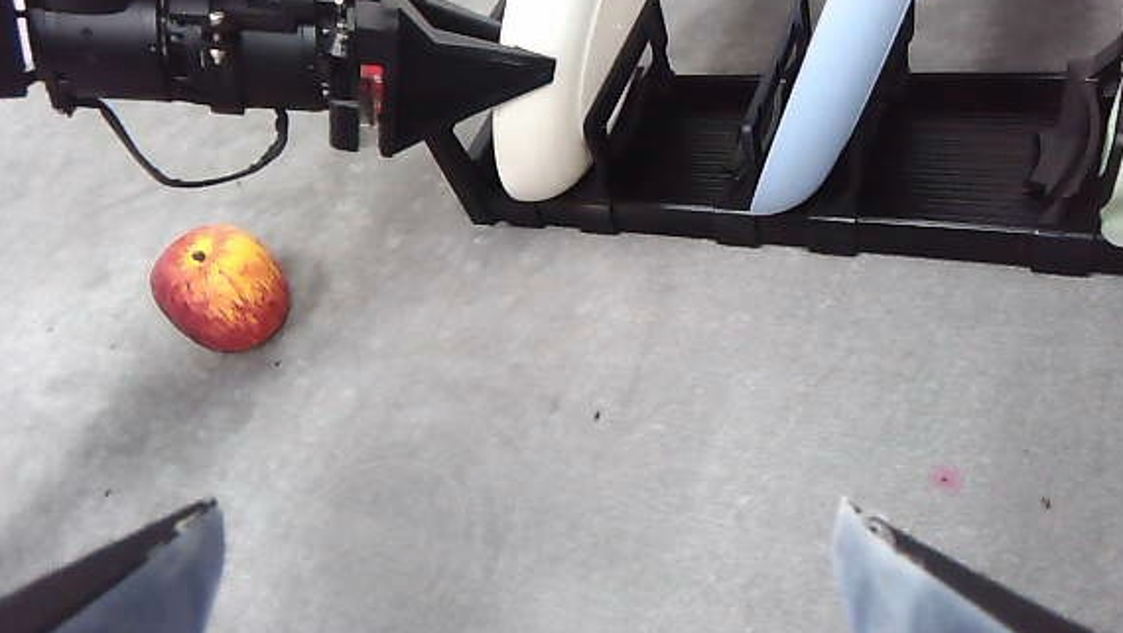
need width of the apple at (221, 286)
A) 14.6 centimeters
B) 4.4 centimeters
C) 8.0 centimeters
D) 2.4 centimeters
C

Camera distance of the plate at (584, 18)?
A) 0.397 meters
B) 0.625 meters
A

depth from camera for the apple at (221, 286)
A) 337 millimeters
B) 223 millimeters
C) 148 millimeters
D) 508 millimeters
D

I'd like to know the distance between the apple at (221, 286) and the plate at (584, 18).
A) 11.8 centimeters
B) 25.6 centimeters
B

